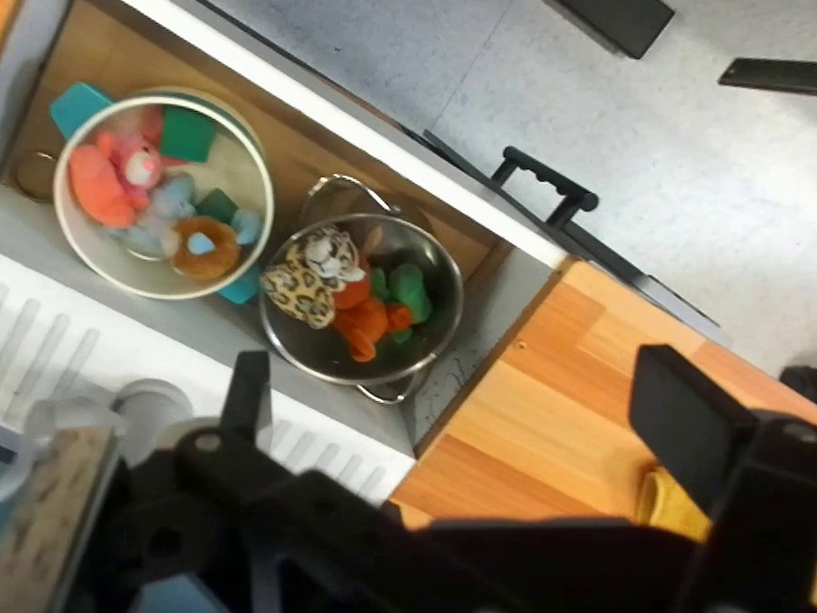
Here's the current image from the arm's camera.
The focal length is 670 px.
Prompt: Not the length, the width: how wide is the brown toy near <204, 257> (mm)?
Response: 38 mm

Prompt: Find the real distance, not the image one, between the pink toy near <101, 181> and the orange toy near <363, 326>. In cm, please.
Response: 18.3 cm

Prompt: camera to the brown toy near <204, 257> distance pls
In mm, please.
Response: 399 mm

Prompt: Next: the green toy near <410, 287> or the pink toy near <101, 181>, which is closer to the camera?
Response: the pink toy

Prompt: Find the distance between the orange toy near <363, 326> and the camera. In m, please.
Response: 0.438 m

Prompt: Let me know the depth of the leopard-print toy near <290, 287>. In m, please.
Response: 0.408 m

